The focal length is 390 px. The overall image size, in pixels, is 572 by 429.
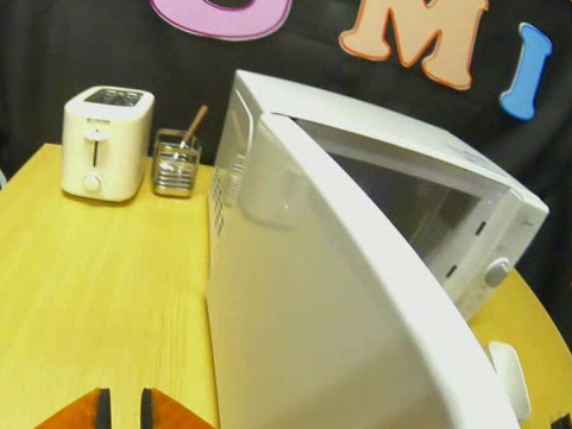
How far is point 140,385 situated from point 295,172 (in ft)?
0.821

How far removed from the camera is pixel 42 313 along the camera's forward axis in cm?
31.6

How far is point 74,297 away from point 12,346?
102mm

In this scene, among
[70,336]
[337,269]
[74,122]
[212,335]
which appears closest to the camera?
[337,269]

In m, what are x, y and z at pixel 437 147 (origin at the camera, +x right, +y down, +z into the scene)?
(0.189, -0.087, 0.428)

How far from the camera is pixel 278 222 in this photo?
0.871 feet

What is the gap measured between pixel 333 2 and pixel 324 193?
65.0 cm

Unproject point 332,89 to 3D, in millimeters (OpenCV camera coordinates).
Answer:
(116, -290, 765)

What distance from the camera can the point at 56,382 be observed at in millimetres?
257

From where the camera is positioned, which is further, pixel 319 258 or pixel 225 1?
pixel 225 1

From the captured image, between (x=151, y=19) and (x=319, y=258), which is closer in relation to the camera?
(x=319, y=258)

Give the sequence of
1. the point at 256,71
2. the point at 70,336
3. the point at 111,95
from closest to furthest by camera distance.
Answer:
1. the point at 70,336
2. the point at 111,95
3. the point at 256,71

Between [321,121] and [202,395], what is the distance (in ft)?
1.010

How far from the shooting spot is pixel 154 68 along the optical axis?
0.706 metres

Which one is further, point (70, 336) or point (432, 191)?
point (432, 191)

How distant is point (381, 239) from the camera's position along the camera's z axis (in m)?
0.178

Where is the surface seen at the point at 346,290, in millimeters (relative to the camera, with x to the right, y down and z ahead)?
(30, 39, 175)

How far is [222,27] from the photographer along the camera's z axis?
0.679 m

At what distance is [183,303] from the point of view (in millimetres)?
421

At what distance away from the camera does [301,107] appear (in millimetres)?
388

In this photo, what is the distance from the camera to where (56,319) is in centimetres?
31.9

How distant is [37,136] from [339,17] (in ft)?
2.355

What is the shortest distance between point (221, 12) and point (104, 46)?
10.19 inches
